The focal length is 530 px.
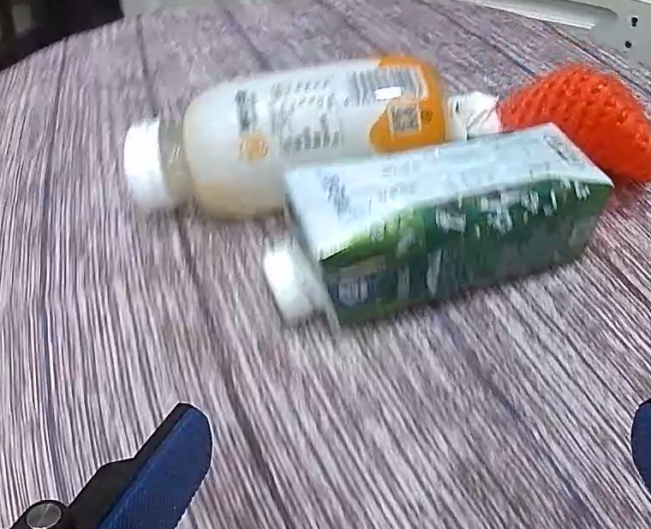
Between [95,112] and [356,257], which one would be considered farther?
[95,112]

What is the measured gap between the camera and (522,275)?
0.212 meters

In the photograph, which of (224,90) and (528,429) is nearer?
(528,429)

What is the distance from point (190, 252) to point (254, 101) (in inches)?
2.93

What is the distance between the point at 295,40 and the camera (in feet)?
1.274

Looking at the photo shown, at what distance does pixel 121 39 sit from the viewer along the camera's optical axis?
43.3 centimetres

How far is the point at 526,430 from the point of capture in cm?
16.5

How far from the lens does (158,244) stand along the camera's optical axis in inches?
9.58

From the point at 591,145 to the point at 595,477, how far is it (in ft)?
0.477

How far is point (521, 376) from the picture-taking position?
180 mm

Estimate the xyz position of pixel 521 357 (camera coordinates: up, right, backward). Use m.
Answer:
(-0.035, 0.072, -0.185)

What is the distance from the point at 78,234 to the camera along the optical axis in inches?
9.96

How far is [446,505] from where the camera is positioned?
0.151 m

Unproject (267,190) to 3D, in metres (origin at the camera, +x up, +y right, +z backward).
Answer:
(0.031, -0.025, -0.223)

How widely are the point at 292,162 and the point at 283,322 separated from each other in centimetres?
6.5

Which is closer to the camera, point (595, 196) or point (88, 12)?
point (595, 196)

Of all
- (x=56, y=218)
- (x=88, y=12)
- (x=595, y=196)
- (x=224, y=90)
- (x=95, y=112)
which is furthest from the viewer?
(x=88, y=12)

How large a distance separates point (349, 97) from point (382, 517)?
0.160 meters

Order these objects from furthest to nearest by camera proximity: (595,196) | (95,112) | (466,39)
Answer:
(466,39) → (95,112) → (595,196)

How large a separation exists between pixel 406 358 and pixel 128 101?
10.80 inches

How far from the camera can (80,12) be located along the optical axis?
1142mm

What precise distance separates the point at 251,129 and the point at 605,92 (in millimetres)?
155

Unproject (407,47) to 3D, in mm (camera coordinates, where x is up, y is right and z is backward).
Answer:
(163, 57, -369)
